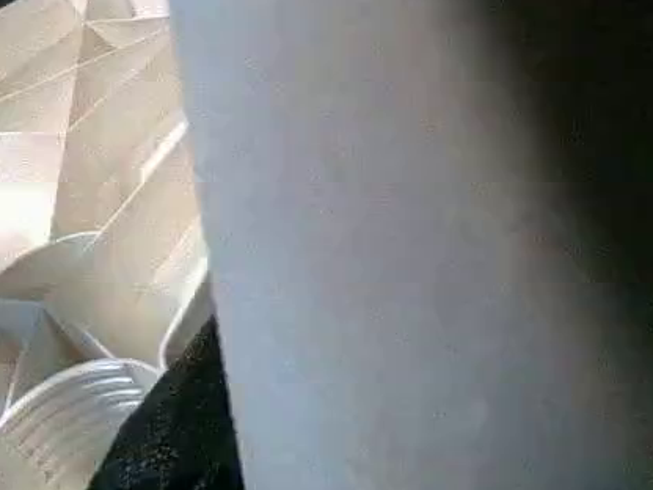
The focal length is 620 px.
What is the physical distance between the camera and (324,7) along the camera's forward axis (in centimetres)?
4.2

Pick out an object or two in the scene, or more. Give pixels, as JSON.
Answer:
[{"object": "gripped leg", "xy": [496, 248]}, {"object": "socket", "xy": [57, 445]}]

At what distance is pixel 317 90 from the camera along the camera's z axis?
44mm

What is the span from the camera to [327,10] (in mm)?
42

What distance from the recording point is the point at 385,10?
4.1cm
